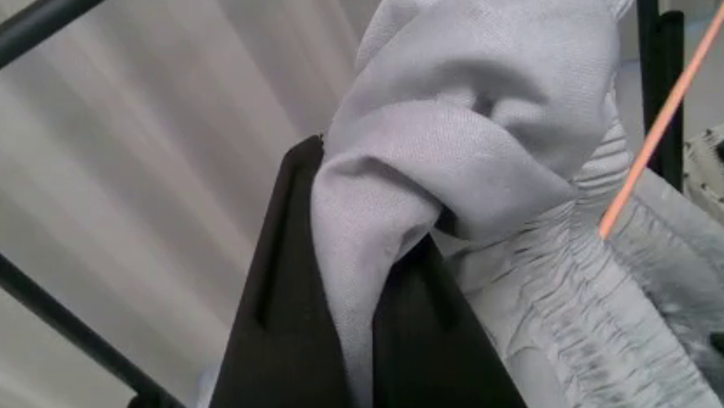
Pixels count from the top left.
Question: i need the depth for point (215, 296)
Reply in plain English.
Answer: The z-distance from the camera to point (215, 296) is 1367 millimeters.

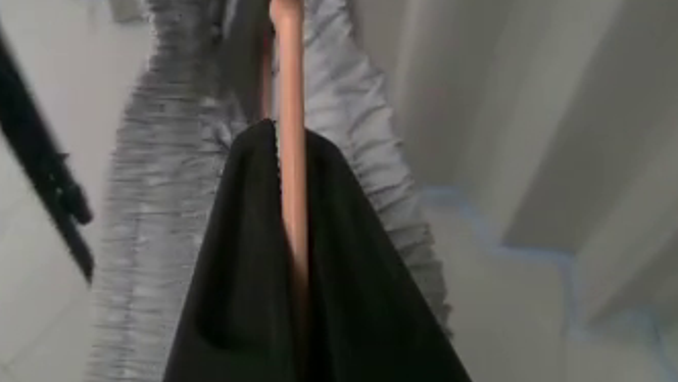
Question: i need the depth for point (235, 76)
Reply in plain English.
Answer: The z-distance from the camera to point (235, 76) is 212 millimeters.

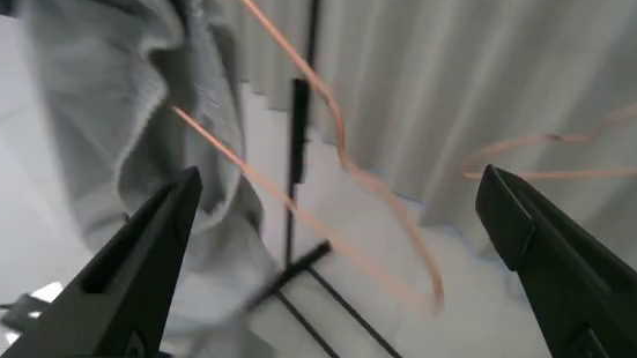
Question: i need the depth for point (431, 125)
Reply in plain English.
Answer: The z-distance from the camera to point (431, 125) is 1323 millimeters.

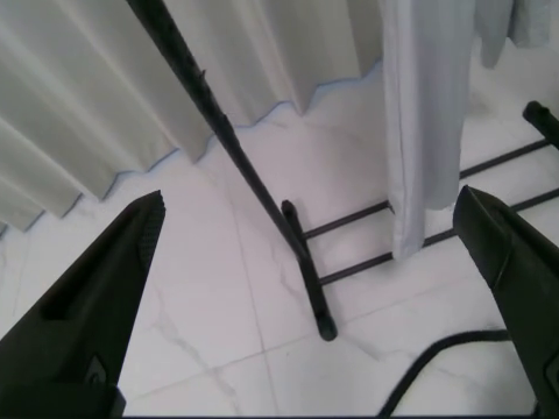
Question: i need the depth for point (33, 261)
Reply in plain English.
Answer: The z-distance from the camera to point (33, 261) is 1295 millimeters.

